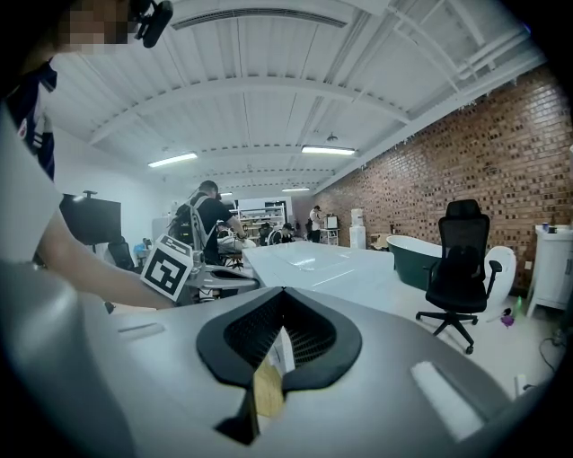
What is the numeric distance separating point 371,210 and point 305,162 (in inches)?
90.68

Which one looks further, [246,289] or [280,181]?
[280,181]

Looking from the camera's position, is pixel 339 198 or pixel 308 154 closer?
pixel 308 154

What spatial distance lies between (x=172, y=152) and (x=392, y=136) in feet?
15.297

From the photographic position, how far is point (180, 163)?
276.7 cm

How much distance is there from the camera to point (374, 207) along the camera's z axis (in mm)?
2858

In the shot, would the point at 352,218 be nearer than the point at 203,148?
No

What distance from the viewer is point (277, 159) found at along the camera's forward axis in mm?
3488

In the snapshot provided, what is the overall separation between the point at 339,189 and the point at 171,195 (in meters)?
5.358

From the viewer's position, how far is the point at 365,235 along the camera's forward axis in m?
3.128

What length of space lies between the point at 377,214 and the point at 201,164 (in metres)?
4.589

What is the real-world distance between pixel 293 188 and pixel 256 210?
1.516m

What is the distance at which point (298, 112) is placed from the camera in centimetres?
184.6

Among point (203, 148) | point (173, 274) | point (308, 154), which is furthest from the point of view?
point (308, 154)

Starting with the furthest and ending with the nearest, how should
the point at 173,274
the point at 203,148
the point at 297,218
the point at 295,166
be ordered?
the point at 297,218 → the point at 295,166 → the point at 203,148 → the point at 173,274

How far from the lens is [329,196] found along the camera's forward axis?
16.232 feet

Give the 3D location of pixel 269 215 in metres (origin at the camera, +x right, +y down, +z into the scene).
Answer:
(-0.549, -0.430, 4.450)

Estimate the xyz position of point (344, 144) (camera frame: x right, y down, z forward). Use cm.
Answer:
(138.0, -202.3, 277.9)

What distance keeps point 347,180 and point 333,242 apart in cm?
212.1

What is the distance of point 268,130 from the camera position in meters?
2.280

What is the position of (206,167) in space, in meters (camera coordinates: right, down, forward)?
(-2.245, -1.709, 3.280)

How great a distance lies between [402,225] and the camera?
7.104 feet

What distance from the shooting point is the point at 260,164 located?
370.0 centimetres
